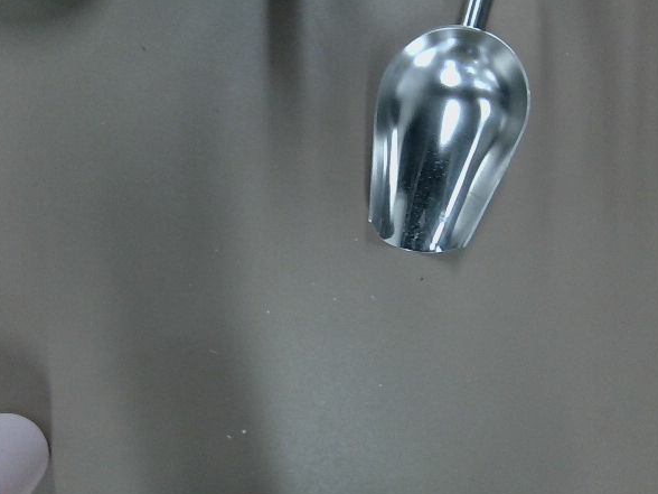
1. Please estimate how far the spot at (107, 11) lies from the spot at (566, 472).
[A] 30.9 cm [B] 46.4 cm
[B] 46.4 cm
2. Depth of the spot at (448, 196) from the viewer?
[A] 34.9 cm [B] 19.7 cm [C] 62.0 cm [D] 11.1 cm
[A] 34.9 cm
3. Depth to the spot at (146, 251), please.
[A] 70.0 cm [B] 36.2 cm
[B] 36.2 cm
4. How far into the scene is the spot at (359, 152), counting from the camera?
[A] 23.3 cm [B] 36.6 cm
[B] 36.6 cm
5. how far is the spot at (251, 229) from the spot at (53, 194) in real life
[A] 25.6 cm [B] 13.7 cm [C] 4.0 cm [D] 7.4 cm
[B] 13.7 cm
